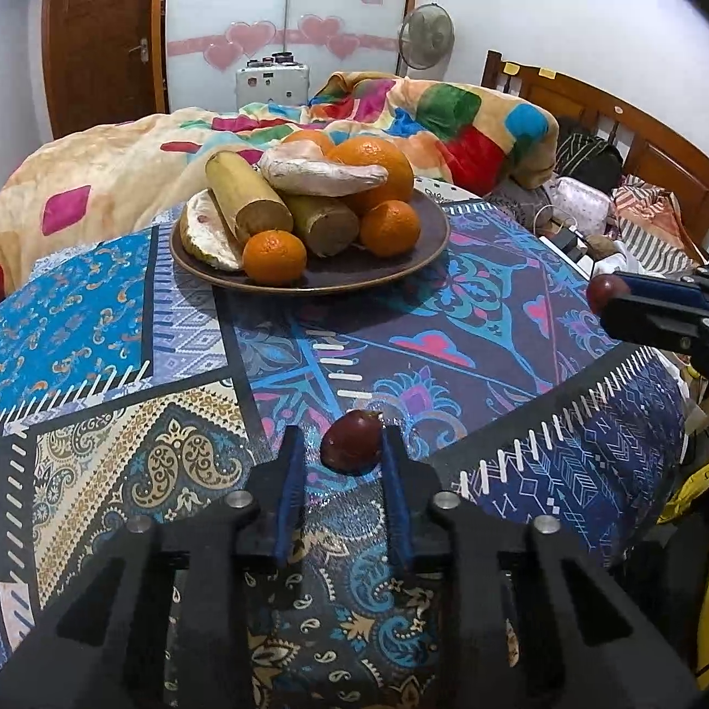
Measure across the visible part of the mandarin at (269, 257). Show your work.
Real span ~ 3.2 cm
Edges: (242, 257), (306, 257)
Apparent span = 306 - 242 = 64 px
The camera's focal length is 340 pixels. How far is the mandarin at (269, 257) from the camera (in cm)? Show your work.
Distance = focal length * real span / apparent span = 340 * 3.2 / 64 = 17.0 cm
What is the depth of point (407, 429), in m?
0.133
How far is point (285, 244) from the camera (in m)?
0.160
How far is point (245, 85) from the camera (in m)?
1.173
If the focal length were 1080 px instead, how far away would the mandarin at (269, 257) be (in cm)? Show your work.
Distance = focal length * real span / apparent span = 1080 * 3.2 / 64 = 54.0 cm
